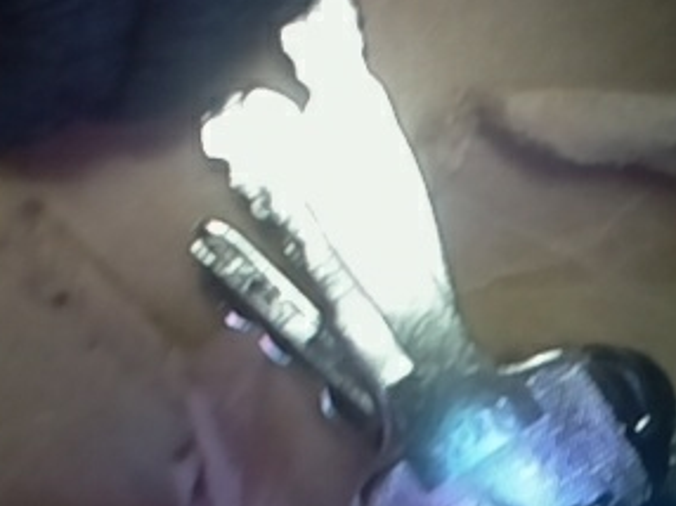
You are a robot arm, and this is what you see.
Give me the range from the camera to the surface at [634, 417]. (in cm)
Estimated at 7.2cm.

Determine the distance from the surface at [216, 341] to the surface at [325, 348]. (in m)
Roughly 0.010m.

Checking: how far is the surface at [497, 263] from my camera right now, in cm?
Depth: 7.4cm.

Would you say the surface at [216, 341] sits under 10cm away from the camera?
Yes

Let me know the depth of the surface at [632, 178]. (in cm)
About 7.3cm from the camera.

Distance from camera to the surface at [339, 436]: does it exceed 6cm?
Yes

